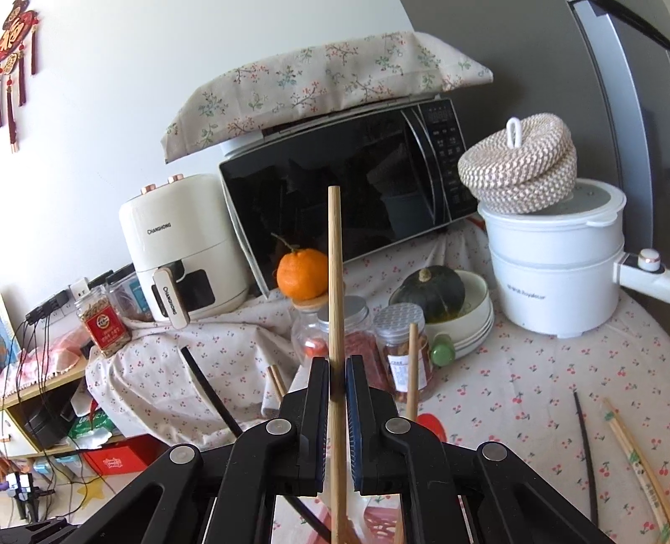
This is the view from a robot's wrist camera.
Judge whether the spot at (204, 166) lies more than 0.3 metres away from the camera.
yes

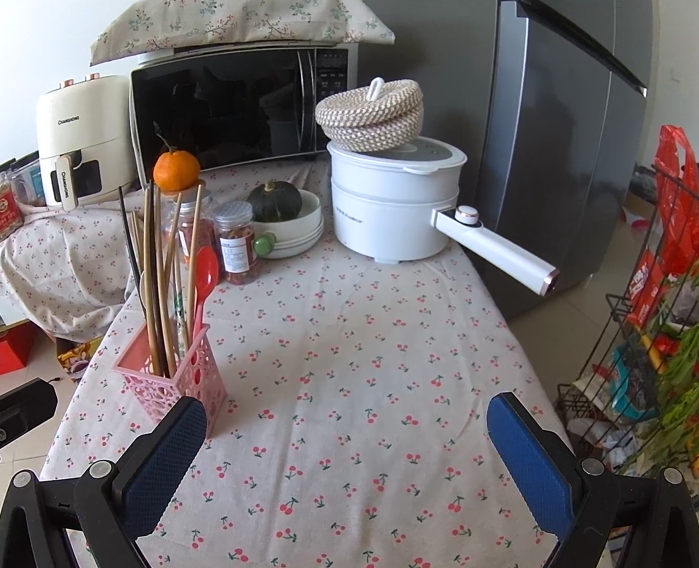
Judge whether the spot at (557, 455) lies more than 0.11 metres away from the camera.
no

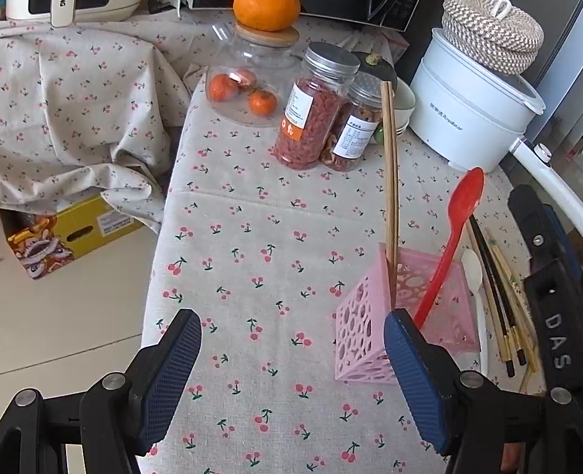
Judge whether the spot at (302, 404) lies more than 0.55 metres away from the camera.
no

